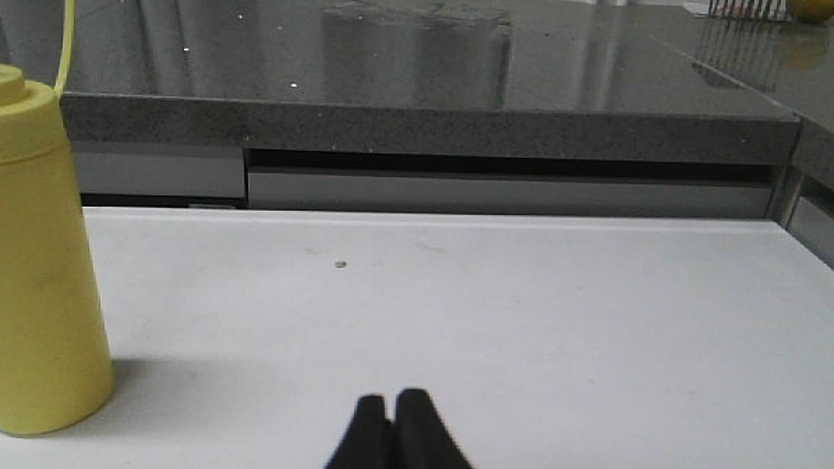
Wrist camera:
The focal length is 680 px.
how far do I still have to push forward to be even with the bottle 184 millimetres
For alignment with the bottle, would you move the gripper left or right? Left
